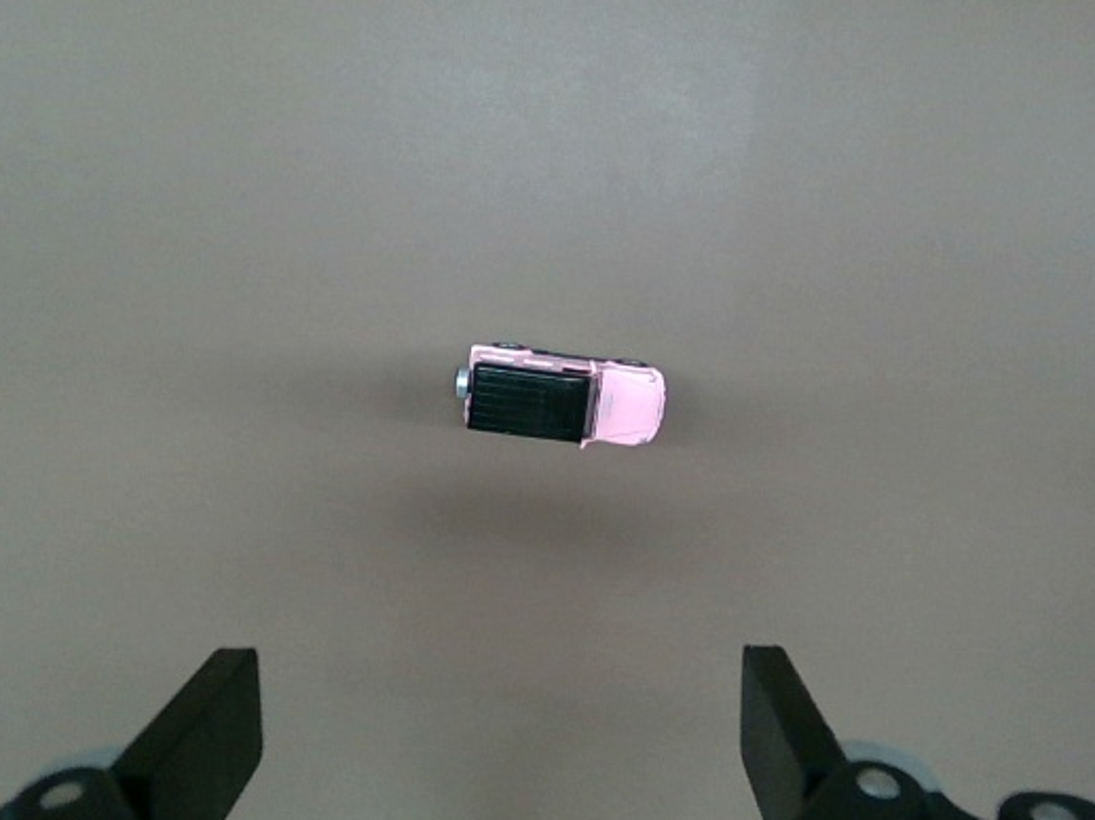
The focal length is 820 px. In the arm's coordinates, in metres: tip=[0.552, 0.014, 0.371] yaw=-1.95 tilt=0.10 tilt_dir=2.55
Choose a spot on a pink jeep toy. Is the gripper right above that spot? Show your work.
Pink jeep toy: pixel (521, 392)
Spot straight below the gripper: (550, 338)
Offset right in the image: about -0.017 m
Offset up in the image: about -0.022 m
Image right, in the arm's axes = (cos(yaw), sin(yaw)) = (cos(-1.95), sin(-1.95)) = (-0.370, -0.929)
Image up, in the arm's axes = (-sin(yaw), cos(yaw)) = (0.929, -0.370)
Move = offset right * image right + offset up * image up = -0.017 * (-0.370, -0.929) + (-0.022) * (0.929, -0.370) = (-0.014, 0.024) m
Goal = tip + move = (0.552, 0.014) + (-0.014, 0.024) = (0.538, 0.038) m
Distance to move = sqrt((-0.014)^2 + 0.024^2) = 0.028 m
Lined up (within 0.02 m)? 0.028 >= 0.02, so no
